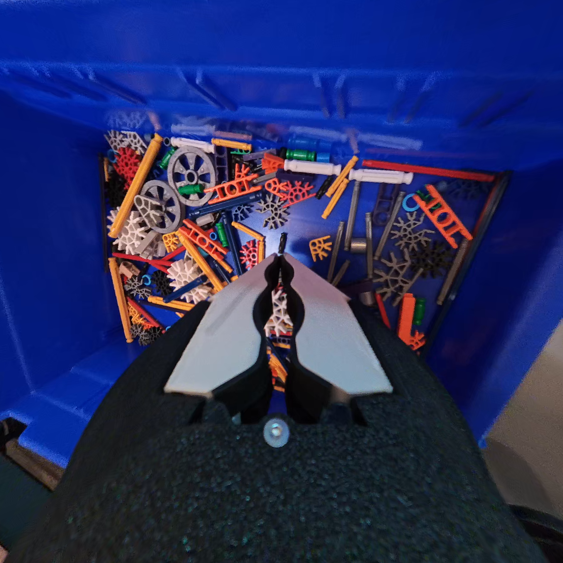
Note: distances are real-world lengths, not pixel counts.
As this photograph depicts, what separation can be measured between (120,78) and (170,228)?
9.7cm

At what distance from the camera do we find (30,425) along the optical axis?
15.8 cm

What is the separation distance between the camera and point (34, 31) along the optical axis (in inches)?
2.83

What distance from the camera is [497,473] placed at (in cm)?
17.5

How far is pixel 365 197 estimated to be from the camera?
0.463ft

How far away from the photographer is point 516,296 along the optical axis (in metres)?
0.10

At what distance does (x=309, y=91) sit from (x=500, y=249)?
112mm

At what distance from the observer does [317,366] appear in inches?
2.73

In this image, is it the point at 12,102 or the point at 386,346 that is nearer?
the point at 386,346

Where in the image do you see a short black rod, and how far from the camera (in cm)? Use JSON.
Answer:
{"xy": [283, 240], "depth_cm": 16.0}

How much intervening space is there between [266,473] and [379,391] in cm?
3.5

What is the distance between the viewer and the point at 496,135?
85mm

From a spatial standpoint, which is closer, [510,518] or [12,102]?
[510,518]

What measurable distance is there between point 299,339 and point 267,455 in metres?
0.04

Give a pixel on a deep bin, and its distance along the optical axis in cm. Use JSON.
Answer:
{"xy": [45, 243], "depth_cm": 16.2}

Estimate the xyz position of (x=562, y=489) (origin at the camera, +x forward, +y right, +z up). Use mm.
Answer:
(164, 196, -145)

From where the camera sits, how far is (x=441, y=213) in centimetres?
13.2

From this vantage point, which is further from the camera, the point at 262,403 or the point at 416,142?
the point at 262,403

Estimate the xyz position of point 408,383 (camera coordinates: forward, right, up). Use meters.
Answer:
(0.065, 0.035, -0.028)
